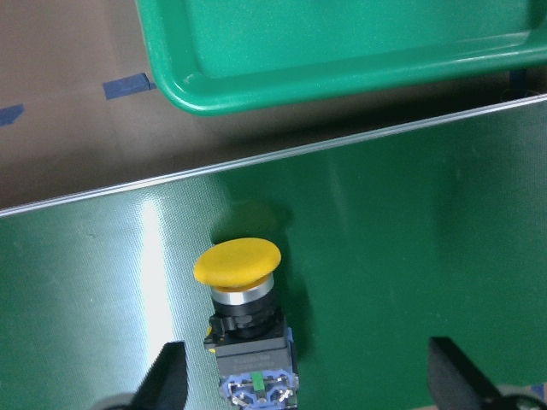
The distance between the lens and the point at (132, 292) is 198 mm.
Comparing the point at (224, 348) with the point at (207, 351), the object at greater depth is the point at (207, 351).
The point at (465, 183) sits 189 mm from the camera.
Straight-line distance, the point at (118, 142) to the point at (408, 307): 194 mm.
The real-world distance between the point at (132, 292) and the point at (502, 280) is approximately 186 mm.
From the lens, the point at (502, 280) is about 201 mm away.
Subtracting the depth of the point at (408, 307) from that of the point at (118, 142) gives 44 mm.
